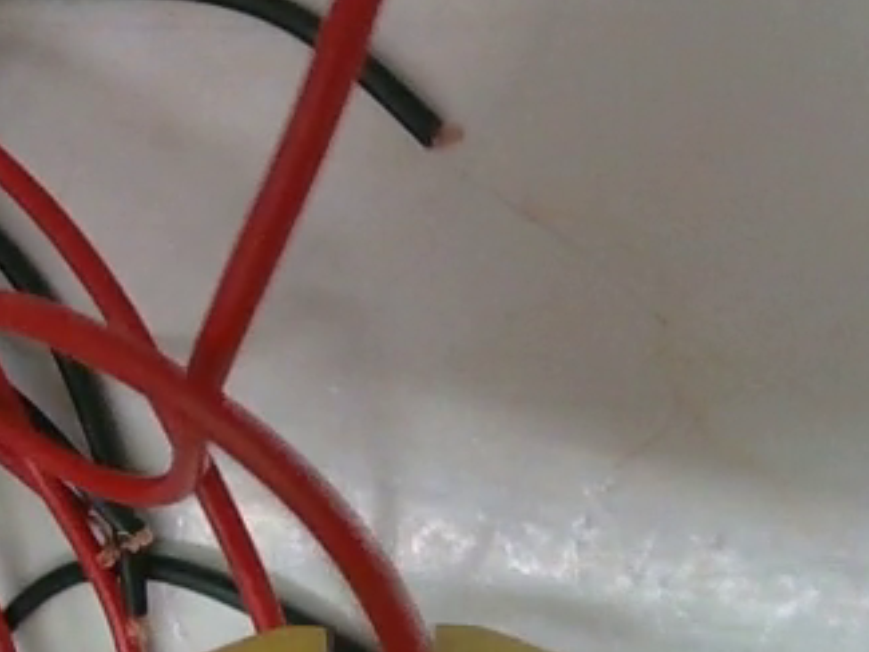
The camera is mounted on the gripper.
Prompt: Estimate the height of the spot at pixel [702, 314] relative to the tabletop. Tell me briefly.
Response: Its height is 0mm.

